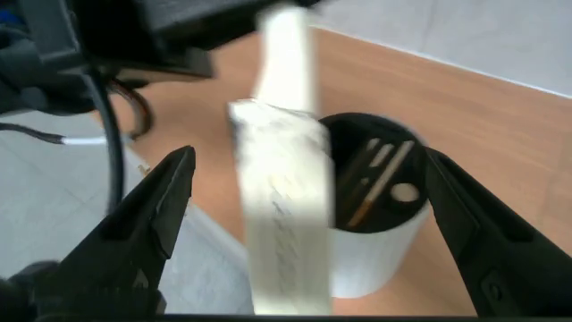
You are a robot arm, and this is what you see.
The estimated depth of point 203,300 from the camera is 126 cm.
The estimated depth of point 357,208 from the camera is 27 cm.
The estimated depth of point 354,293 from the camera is 38 cm.
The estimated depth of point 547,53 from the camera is 51 cm.
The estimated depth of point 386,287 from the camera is 40 cm.
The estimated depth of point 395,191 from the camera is 27 cm.
